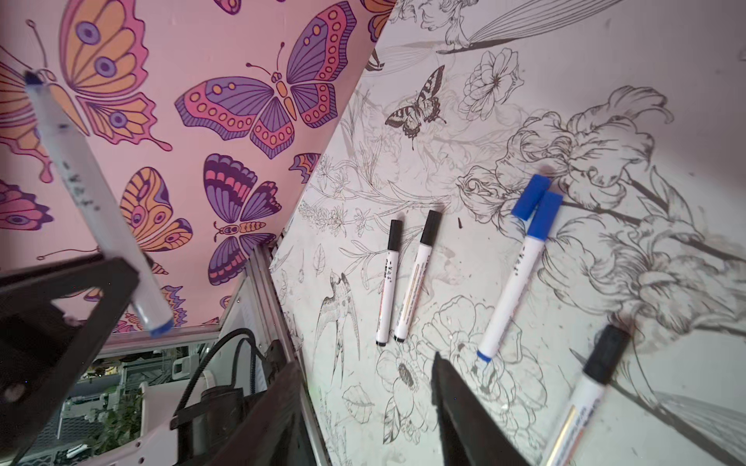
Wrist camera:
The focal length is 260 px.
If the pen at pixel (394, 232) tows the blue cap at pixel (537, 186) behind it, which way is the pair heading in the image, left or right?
left

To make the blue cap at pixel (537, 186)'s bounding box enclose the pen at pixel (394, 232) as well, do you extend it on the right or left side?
left

